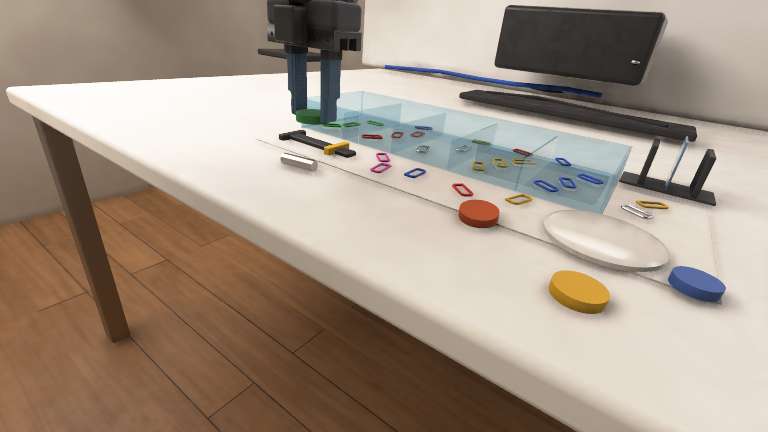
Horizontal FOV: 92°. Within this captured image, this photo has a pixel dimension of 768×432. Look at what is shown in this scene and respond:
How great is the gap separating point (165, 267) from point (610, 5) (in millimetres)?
1857

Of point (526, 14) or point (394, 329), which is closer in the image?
point (526, 14)

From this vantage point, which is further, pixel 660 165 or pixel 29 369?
pixel 29 369

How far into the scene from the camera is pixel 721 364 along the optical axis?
0.255 metres

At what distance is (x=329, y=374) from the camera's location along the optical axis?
1104 mm

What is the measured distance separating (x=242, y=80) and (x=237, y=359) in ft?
2.799

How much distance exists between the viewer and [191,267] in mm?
1506

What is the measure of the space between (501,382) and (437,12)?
162.0cm

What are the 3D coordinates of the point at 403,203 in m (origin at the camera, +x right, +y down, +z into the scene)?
(0.023, -0.015, 0.446)

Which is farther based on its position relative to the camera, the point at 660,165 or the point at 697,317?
the point at 660,165

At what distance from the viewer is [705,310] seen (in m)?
0.307

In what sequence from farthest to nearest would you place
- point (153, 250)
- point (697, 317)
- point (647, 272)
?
1. point (153, 250)
2. point (647, 272)
3. point (697, 317)

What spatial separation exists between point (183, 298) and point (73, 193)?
0.545 meters

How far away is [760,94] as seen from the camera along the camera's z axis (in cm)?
108.1

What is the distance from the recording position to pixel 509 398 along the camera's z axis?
3.546 ft

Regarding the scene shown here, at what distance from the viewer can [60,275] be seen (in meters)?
1.399

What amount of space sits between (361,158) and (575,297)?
1.210 ft

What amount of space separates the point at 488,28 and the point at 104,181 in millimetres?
1983

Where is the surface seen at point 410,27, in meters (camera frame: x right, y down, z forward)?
(0.117, -0.830, 1.649)

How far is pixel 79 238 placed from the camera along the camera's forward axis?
0.973 m

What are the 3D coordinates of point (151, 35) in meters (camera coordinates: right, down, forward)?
(-1.169, -0.908, 1.883)

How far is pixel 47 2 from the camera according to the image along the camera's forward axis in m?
1.547

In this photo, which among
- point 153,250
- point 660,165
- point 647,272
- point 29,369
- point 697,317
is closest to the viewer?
point 697,317
